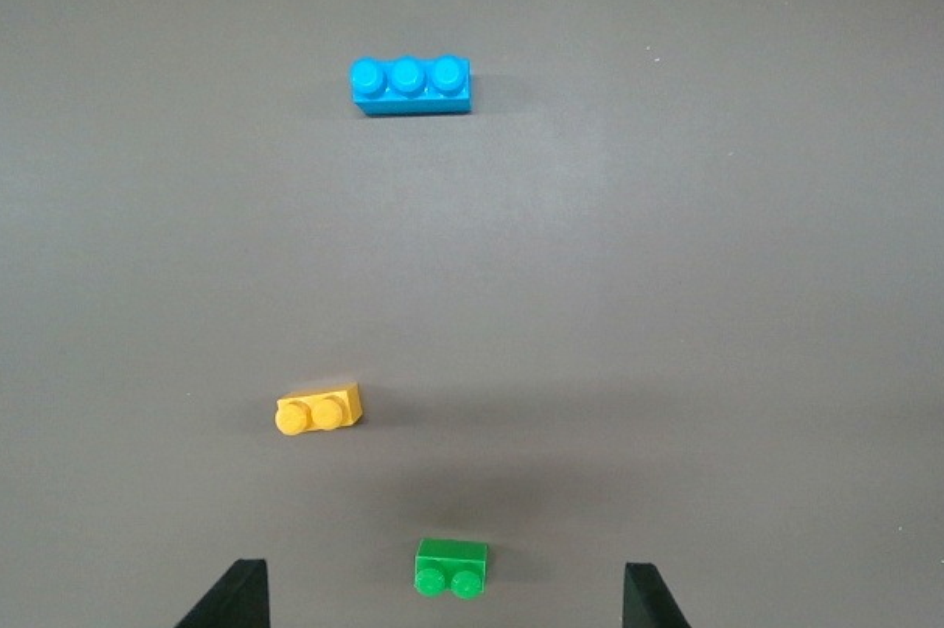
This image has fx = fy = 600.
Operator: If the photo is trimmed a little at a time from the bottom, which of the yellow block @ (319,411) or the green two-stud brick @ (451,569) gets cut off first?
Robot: the green two-stud brick
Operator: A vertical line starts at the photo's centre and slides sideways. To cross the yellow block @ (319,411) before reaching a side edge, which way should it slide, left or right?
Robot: left
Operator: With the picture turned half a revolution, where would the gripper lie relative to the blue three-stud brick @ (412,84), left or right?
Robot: left
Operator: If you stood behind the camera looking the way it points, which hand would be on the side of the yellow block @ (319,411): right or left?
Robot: left
